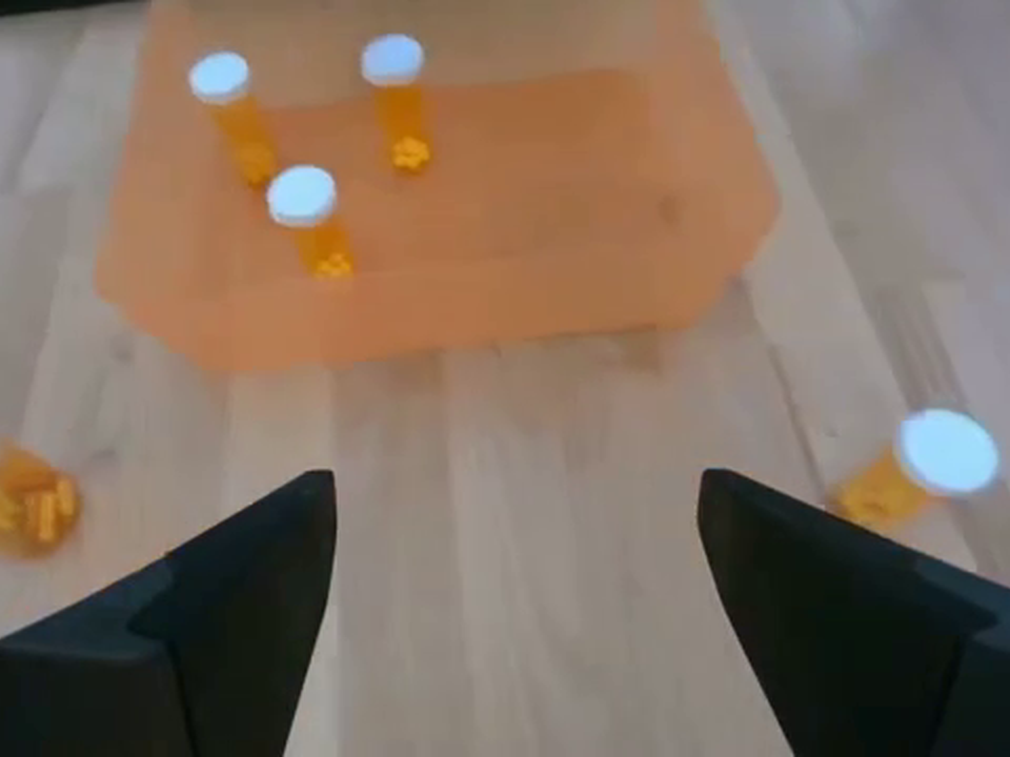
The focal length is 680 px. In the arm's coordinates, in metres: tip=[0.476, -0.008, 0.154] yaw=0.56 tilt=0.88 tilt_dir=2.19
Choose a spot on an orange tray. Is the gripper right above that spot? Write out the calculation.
Orange tray: at (436, 200)
Where the gripper would land: (521, 656)
Error right in the picture ≈ -0.033 m
Error up in the picture ≈ 0.212 m
Picture right, in the arm's axes = (cos(yaw), sin(yaw)) = (cos(0.56), sin(0.56)) = (0.847, 0.531)
Picture up, in the arm's axes = (-sin(yaw), cos(yaw)) = (-0.531, 0.847)
Move = error right × picture right + error up × picture up = -0.033 × (0.847, 0.531) + 0.212 × (-0.531, 0.847) = (-0.141, 0.162) m
New position = tip + move = (0.476, -0.008) + (-0.141, 0.162) = (0.335, 0.154) m
Distance to move = √((-0.141)² + 0.162²) = 0.215 m
Lined up (within 0.02 m)? 0.215 ≥ 0.02, so no
